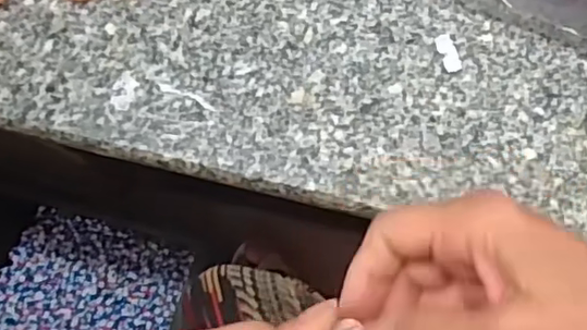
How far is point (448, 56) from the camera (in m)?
0.31
